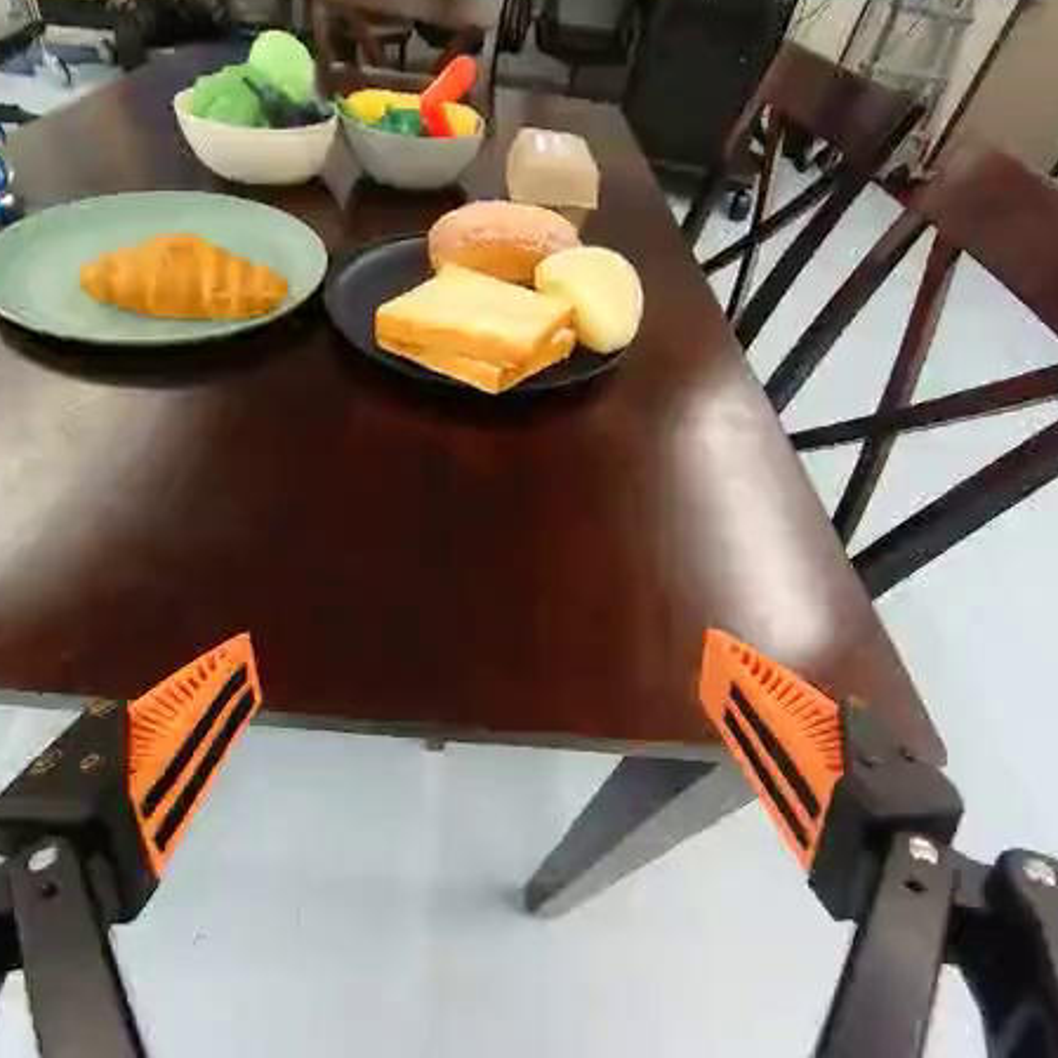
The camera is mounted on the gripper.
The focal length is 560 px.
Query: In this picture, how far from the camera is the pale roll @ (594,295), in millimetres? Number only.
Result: 426
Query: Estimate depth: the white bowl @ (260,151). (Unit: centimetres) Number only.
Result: 56
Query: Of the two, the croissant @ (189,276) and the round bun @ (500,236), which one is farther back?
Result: round bun
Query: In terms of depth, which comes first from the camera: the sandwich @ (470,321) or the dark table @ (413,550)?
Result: dark table
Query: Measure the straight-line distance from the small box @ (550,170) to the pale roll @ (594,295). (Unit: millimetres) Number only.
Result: 246
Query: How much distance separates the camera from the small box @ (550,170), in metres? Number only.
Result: 0.58
